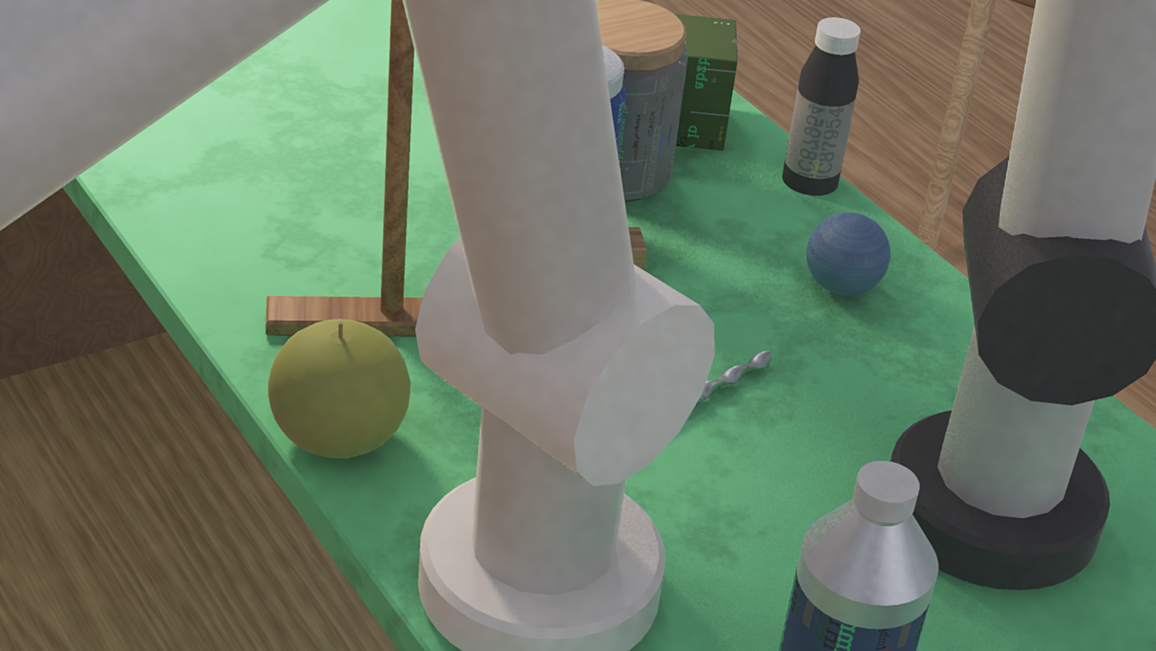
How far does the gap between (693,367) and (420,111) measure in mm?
564

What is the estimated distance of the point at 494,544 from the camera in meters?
1.031

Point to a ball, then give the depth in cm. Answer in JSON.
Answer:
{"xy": [848, 254], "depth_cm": 130.1}

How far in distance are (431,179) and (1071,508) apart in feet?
1.715

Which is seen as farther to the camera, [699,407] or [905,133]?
[905,133]

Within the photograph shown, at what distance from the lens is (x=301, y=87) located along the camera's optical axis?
1494mm

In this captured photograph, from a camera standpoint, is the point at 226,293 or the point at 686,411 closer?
the point at 686,411

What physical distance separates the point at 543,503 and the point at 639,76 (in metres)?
0.434

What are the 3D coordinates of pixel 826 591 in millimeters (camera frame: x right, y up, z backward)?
(121, -129, -950)

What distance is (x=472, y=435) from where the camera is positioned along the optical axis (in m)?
1.188

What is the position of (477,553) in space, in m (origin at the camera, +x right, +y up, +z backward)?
(-0.054, -0.122, -1.051)

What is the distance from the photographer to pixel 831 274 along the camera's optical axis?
1310 mm

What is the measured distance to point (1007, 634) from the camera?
1094mm

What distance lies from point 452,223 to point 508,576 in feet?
1.283

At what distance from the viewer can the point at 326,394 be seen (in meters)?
1.111

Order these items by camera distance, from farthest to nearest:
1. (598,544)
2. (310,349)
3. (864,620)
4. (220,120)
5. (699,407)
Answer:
(220,120) > (699,407) > (310,349) > (598,544) > (864,620)

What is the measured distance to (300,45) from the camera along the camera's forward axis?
1545mm

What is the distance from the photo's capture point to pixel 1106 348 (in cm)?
102.4
